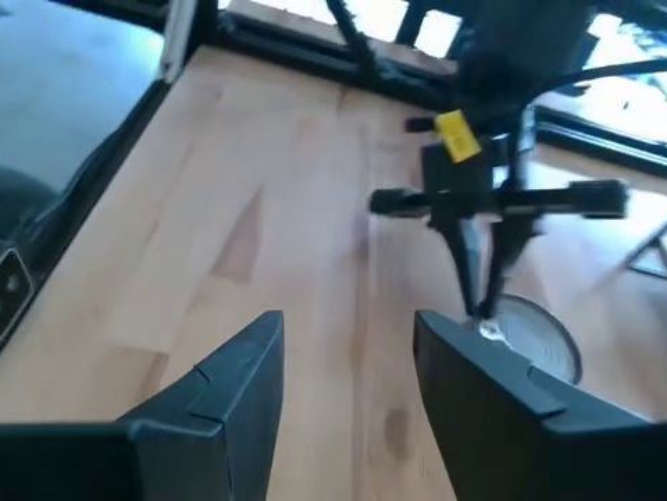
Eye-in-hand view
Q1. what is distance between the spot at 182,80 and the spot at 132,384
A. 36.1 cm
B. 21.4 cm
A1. A.

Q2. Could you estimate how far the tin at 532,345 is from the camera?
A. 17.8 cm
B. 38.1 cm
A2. B.

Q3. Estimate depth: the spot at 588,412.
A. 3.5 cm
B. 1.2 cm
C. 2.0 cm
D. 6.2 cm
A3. D.

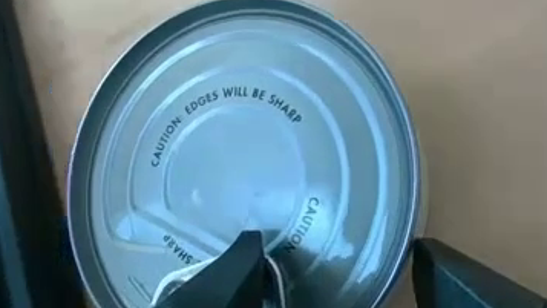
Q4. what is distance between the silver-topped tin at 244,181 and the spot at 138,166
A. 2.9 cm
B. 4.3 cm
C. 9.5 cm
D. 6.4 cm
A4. A.

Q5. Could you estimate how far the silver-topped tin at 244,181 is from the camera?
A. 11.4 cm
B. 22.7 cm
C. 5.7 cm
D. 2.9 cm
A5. A.

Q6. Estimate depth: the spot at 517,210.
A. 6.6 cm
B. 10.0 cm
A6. B.

